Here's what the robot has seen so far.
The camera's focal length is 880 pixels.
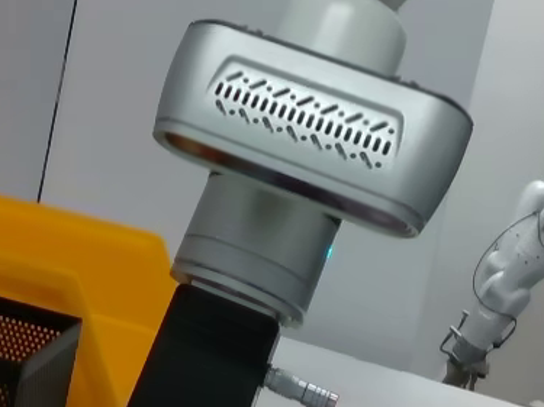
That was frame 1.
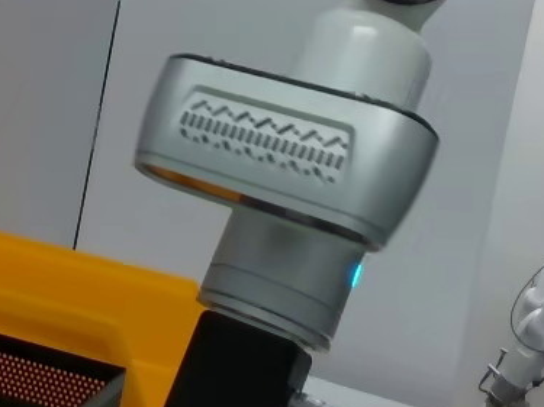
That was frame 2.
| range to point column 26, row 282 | 60 cm |
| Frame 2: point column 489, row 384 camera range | 207 cm |
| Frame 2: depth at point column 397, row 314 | 87 cm |
